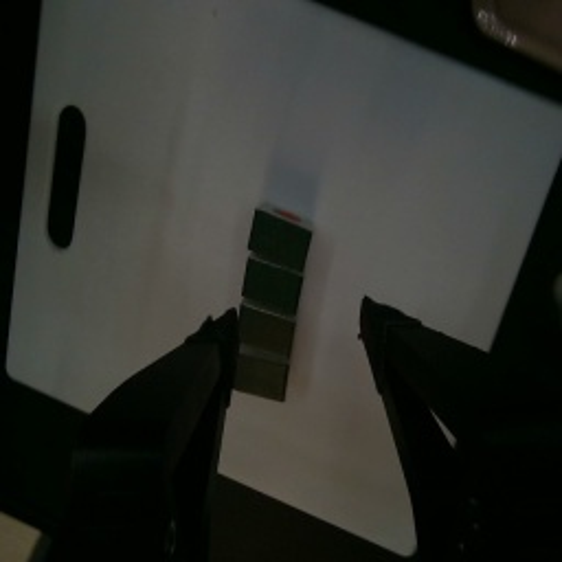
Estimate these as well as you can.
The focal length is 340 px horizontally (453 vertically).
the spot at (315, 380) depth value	24cm
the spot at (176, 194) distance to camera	23cm
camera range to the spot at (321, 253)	23cm
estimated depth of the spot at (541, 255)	22cm
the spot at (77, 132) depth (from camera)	23cm
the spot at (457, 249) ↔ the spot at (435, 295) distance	3cm
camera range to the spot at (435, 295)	23cm
